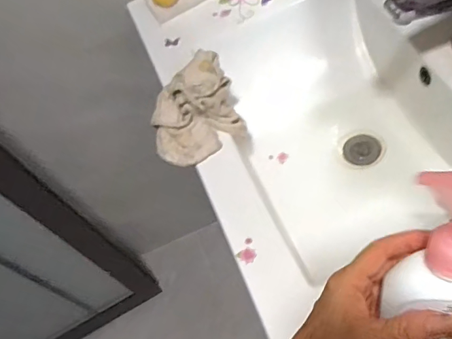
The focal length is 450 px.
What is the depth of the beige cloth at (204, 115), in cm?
63.5
